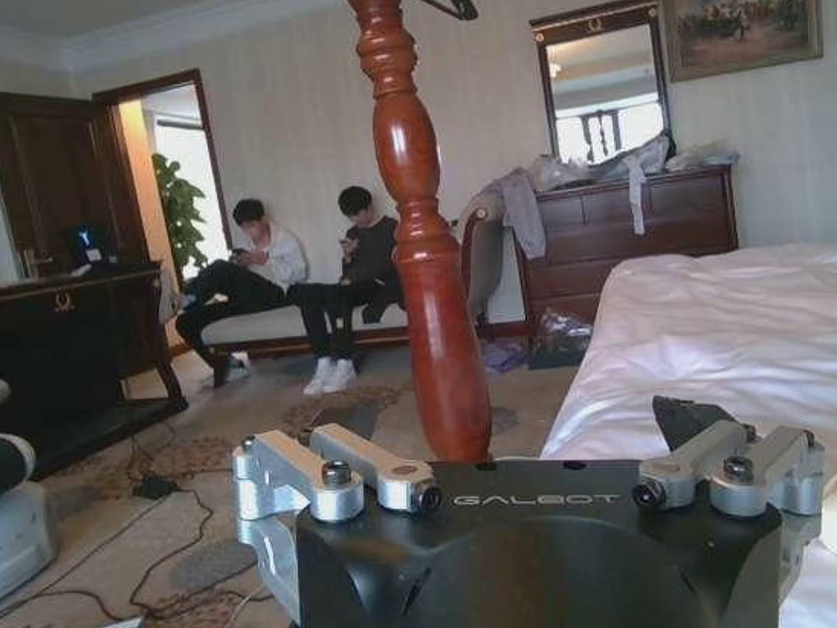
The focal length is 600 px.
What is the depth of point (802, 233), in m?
3.454
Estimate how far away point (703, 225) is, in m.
3.115
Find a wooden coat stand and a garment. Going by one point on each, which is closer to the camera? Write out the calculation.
Wooden coat stand: at (446, 365), depth: about 76.7 cm
Garment: at (249, 294), depth: about 378.8 cm
Compare the depths: 76.7 < 378.8
Closer to the camera: wooden coat stand
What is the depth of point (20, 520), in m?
1.705
